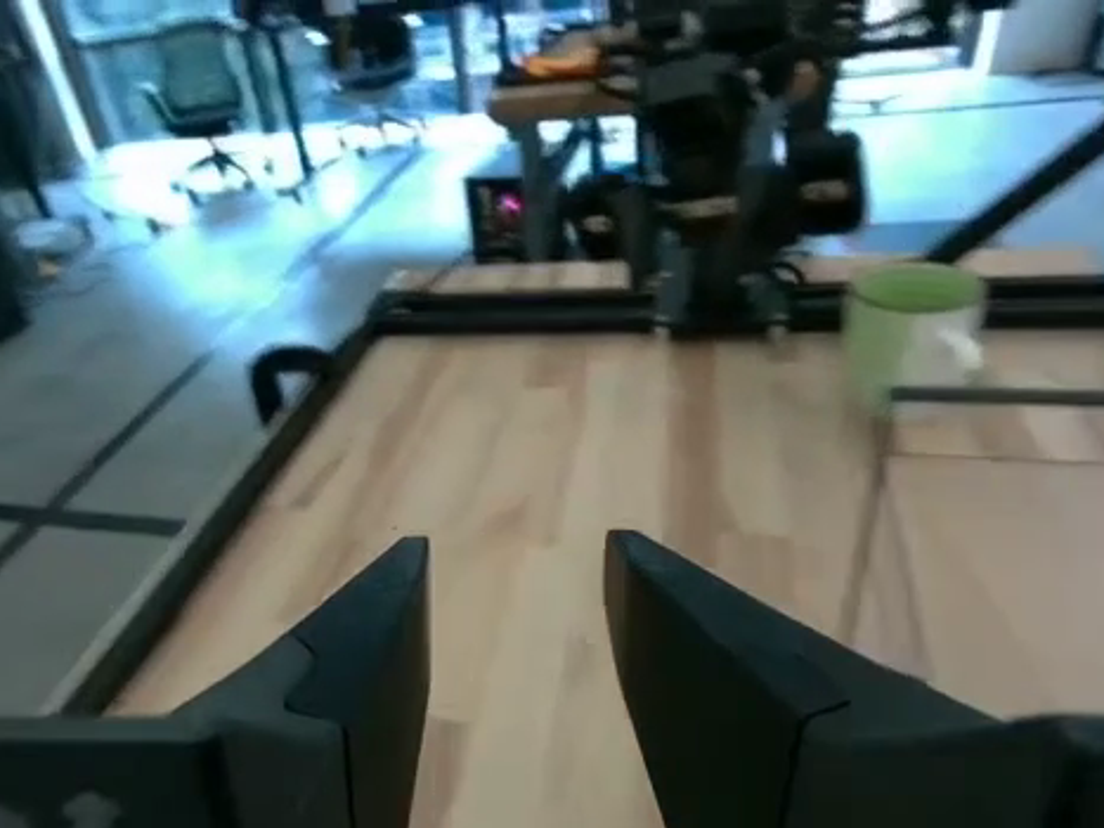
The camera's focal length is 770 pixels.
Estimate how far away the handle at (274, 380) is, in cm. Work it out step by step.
True size ≈ 8.3 cm
Endpoints: (253, 399), (312, 347)
Size in pixels = √((312 − 253)² + (399 − 347)²) = 79 px
Distance from the camera = focal length × true size / size in pixels = 770 × 8.3 / 79 = 80.9 cm
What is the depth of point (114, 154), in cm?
524.1
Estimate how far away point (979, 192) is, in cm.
296.8
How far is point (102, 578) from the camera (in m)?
1.863
